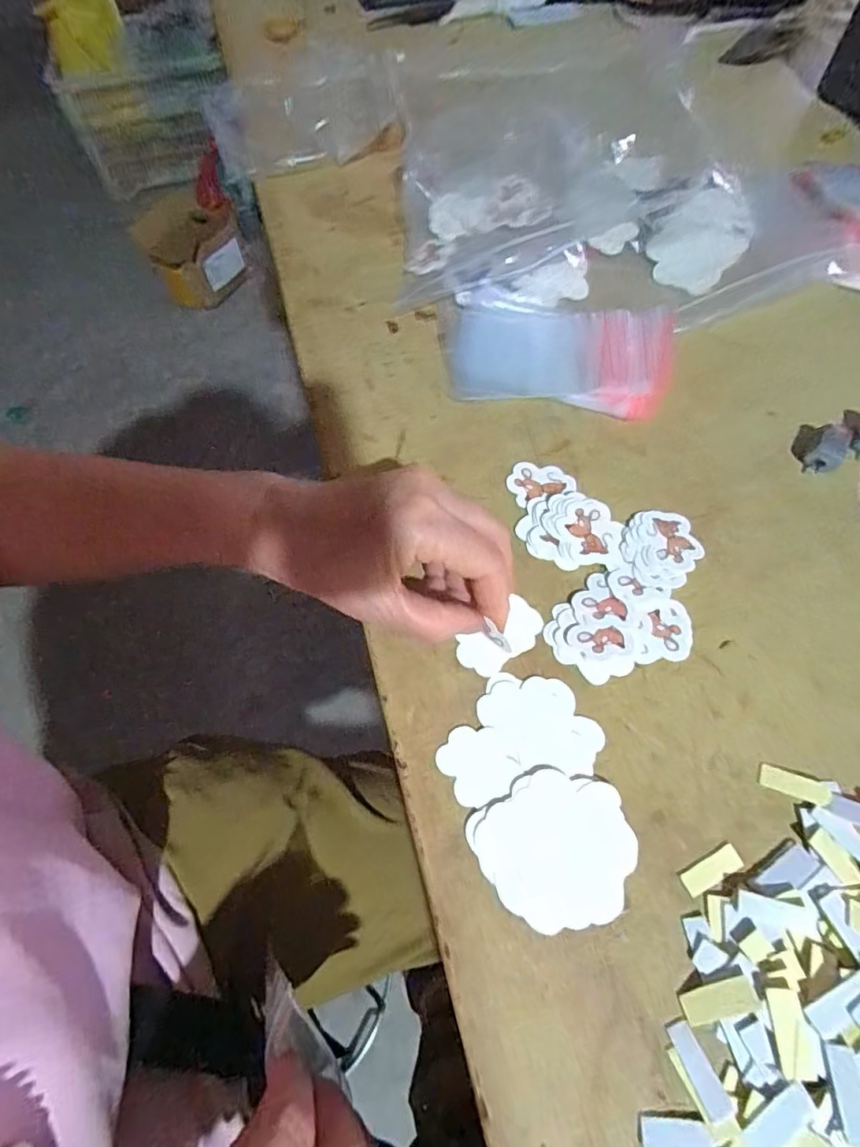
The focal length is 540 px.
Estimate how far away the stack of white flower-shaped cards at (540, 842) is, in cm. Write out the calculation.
Endpoints: (467, 841), (637, 841)
True size ≈ 7.7 cm
Size in the image = 637 - 467 = 170 px
Depth = focal length · true size / size in the image = 540 · 7.7 / 170 = 24.5 cm
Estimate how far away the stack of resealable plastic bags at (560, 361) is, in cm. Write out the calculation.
Endpoints: (447, 354), (672, 367)
True size ≈ 15.7 cm
Size in the image = √((672 - 447)² + (367 - 354)²) = 225 px
Depth = focal length · true size / size in the image = 540 · 15.7 / 225 = 37.7 cm
